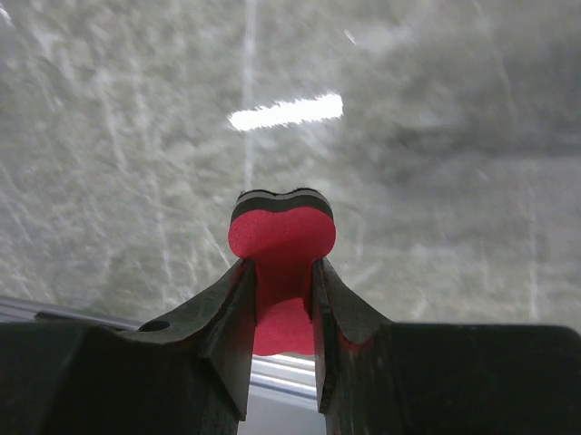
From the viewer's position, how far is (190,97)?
20.5 centimetres

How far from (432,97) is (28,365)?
165mm

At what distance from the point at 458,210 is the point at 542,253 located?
47 mm

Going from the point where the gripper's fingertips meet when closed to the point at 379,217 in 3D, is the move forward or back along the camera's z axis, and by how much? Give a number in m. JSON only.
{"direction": "forward", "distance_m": 0.057}

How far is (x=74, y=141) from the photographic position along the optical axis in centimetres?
26.7

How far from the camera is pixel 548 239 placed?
176mm

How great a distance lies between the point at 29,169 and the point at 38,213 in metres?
0.061

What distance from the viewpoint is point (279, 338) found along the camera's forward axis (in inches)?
5.65

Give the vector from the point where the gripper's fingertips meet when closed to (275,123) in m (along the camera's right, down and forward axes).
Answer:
(-0.007, -0.069, 0.045)

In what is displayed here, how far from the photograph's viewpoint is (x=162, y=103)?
0.215m

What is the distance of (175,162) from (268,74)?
0.098 meters

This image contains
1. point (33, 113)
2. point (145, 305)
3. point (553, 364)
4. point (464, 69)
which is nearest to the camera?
point (553, 364)

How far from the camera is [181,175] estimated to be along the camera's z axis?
0.246 meters

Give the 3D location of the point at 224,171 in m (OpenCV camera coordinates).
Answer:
(-0.047, -0.028, 0.229)

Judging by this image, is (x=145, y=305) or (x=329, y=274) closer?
(x=329, y=274)

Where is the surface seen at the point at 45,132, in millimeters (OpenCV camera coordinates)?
(-195, -64, 274)

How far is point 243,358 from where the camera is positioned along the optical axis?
0.347ft

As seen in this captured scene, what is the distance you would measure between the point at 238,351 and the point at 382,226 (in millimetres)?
133

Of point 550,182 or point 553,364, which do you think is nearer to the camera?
point 553,364

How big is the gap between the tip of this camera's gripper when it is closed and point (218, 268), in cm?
16.1

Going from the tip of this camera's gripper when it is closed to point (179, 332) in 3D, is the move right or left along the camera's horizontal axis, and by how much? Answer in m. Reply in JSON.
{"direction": "left", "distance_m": 0.018}

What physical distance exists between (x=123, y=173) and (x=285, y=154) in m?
0.140

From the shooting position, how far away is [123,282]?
0.377 metres

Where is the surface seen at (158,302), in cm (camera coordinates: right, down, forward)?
(-14.7, 9.2, 37.6)

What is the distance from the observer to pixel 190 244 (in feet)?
0.953

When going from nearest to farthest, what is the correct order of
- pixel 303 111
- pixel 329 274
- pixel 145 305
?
pixel 329 274 < pixel 303 111 < pixel 145 305

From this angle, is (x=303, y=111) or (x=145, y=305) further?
(x=145, y=305)
